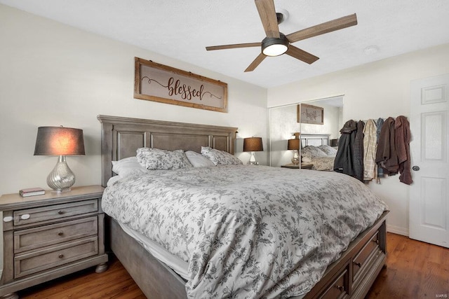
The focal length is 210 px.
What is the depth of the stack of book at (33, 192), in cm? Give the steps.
Edge pixels: (18, 193), (45, 190)
True size ≈ 23.3 cm
Apparent size = √((45 - 18)² + (193 - 190)²) = 27 px
Distance = focal length · true size / apparent size = 210 · 23.3 / 27 = 181.2 cm
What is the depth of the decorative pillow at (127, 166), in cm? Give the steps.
Edge pixels: (111, 161), (147, 171)
True size ≈ 39.5 cm
Apparent size = √((147 - 111)² + (171 - 161)²) = 37 px
Distance = focal length · true size / apparent size = 210 · 39.5 / 37 = 224.2 cm
